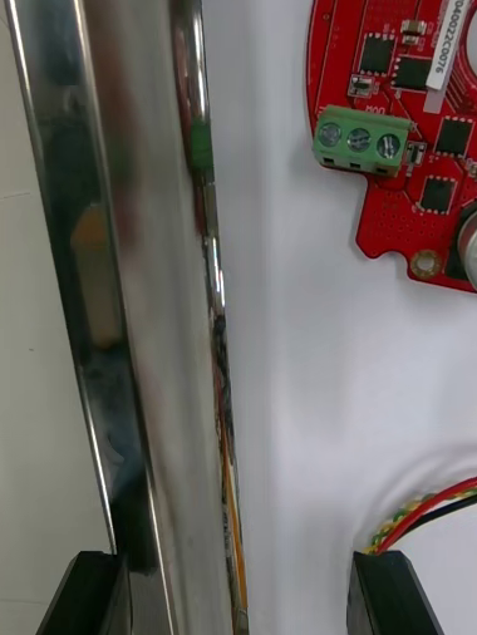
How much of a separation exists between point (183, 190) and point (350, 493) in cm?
8.7

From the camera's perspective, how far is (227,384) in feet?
0.39

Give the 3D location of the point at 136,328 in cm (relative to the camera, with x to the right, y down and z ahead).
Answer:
(-1.8, 0.2, 8.8)

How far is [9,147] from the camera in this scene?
0.11 meters

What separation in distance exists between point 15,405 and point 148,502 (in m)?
0.06

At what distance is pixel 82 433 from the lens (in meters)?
0.13

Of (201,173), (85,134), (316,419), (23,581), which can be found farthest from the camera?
(23,581)

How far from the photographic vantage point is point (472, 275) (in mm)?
82

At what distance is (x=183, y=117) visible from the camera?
0.292 feet

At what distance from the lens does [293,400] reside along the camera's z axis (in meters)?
0.12

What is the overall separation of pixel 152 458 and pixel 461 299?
0.07m

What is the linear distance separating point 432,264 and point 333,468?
2.28 inches

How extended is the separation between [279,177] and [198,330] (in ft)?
0.12

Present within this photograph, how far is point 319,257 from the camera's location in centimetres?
10.8

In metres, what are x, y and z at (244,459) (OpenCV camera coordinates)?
(0.001, 0.037, 0.129)

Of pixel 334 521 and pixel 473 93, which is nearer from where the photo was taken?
pixel 473 93

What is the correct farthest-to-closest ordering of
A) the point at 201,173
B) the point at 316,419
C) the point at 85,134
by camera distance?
the point at 316,419 > the point at 201,173 > the point at 85,134

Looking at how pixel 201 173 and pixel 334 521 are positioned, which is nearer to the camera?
pixel 201 173

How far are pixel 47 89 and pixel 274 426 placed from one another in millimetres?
87

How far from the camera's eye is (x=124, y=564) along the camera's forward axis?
99mm

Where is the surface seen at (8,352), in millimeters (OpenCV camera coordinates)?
(-60, 9, 128)

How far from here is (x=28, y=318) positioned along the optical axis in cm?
12.4

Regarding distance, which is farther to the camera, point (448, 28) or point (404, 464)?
point (404, 464)
